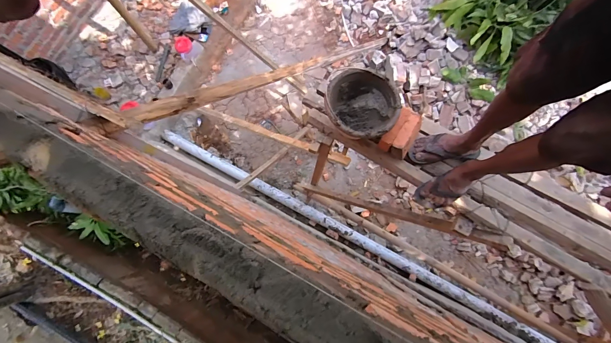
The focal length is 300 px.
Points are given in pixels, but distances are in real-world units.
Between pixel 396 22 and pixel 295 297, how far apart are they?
2766 millimetres

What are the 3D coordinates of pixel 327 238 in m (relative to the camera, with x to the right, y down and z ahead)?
(0.167, 0.504, 2.260)

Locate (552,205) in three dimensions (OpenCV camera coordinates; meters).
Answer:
(0.858, 0.118, 1.040)

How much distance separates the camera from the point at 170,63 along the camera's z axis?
8.182 feet

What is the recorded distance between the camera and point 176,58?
98.16 inches

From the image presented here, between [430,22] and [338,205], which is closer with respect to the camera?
[338,205]

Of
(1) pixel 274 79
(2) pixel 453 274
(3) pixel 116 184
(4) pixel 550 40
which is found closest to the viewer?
(3) pixel 116 184

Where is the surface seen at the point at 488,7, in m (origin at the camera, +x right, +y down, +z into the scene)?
(1.333, -1.194, 2.178)

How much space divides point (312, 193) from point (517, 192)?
42.06 inches

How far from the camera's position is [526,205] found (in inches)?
41.46

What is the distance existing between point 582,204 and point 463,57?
1727 millimetres

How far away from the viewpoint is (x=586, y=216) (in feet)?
3.385

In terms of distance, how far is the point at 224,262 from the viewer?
37.9 cm

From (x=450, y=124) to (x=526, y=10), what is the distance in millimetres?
893

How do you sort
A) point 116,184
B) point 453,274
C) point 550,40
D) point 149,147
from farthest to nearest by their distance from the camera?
point 453,274, point 149,147, point 550,40, point 116,184

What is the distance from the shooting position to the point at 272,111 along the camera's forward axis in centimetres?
258.0

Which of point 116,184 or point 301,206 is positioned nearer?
point 116,184

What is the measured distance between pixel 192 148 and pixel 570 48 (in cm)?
242.8

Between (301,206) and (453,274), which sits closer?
(453,274)

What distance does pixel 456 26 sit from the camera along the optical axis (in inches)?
92.06

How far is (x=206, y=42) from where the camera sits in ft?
8.046

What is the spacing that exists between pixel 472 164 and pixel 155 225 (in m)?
0.938

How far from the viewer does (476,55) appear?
228.0 centimetres
